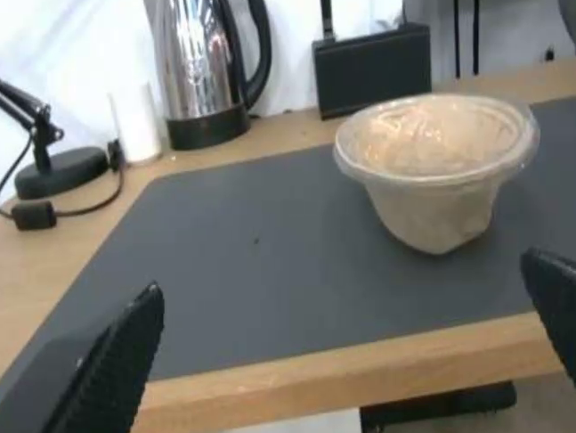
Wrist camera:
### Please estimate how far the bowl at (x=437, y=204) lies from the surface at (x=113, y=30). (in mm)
739

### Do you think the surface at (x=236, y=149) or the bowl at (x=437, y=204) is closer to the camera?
bowl at (x=437, y=204)

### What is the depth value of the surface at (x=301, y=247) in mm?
361

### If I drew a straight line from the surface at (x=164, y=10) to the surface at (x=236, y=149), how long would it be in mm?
196

